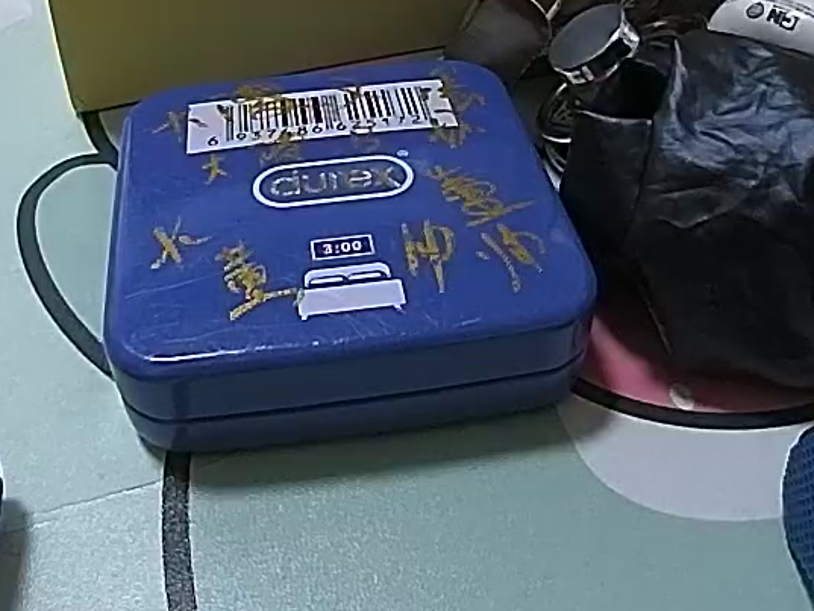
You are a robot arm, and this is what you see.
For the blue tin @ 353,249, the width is 0.062 meters.
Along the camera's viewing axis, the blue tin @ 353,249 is 0.121 meters out.
